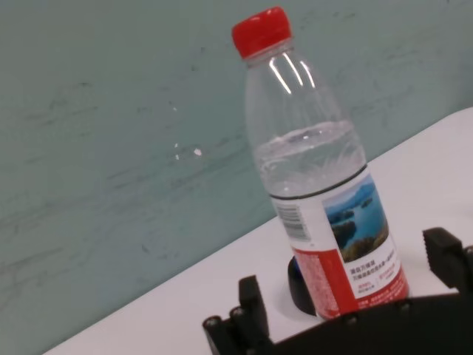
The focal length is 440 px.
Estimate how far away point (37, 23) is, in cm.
45.0
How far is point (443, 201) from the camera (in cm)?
46.6
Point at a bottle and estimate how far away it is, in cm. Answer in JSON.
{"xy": [317, 170], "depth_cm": 24.6}
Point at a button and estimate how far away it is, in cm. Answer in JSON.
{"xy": [298, 288], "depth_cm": 36.2}
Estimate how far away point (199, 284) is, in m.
0.491
